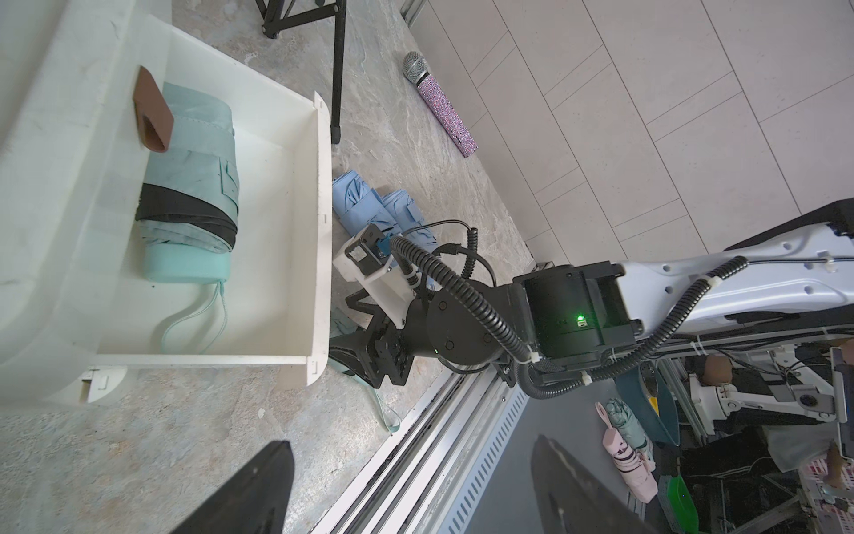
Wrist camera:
> left or right of the jaws: the drawer at x=319, y=184
Left.
> wrist cam: the drawer at x=319, y=184 above or below the jaws' center line, how far
Answer in cm.
Up by 3.6 centimetres.
> Would the gripper still be short of the drawer at x=319, y=184 after advancing 35 centimetres in the direction it points? Write 1 for yes and 0 for no.
0
